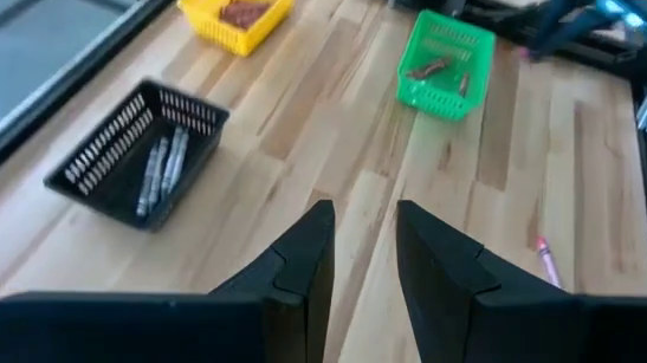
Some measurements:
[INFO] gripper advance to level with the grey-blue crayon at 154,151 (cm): 31
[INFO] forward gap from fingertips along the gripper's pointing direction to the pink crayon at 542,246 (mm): 281
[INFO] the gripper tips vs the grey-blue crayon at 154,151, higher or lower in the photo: lower
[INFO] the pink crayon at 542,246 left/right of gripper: right
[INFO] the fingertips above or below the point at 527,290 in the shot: above
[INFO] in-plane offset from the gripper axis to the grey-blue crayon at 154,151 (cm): left by 22; down by 9
